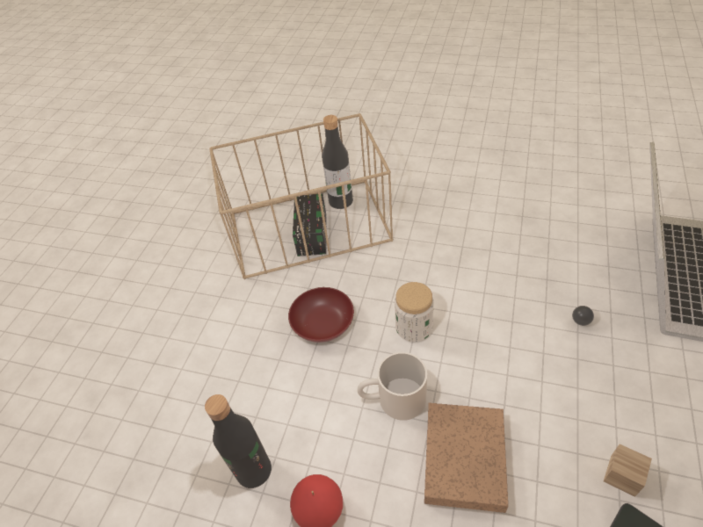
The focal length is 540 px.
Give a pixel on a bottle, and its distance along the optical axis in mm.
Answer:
(238, 443), 765 mm

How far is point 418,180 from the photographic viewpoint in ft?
4.393

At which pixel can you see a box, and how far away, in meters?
[466,458], 0.844 meters

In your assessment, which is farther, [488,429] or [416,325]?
[416,325]

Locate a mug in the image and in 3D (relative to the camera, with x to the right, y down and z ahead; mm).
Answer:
[401,381], at (89, 212, 972)

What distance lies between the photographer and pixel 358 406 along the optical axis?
952mm

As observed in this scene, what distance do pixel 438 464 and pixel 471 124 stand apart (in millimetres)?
958

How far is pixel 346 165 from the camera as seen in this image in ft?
3.979

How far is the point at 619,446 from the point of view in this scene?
82.2cm

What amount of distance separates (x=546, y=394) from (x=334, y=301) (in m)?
0.430

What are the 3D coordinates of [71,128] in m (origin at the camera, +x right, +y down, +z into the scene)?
(-0.842, -0.406, 1.628)

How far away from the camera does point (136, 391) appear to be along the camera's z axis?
1.009m

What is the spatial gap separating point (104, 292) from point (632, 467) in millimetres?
1053

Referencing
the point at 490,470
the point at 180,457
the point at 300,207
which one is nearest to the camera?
the point at 490,470

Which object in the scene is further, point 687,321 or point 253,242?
point 253,242

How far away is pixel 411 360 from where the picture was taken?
92.2cm

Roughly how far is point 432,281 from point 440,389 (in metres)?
0.248

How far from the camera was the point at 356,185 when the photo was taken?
1.345 m

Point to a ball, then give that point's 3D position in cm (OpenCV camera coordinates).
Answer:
(583, 315), at (42.7, 9.6, 99.8)

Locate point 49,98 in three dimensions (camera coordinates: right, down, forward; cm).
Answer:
(-98.0, -53.5, 175.8)

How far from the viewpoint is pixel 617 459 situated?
0.809 meters
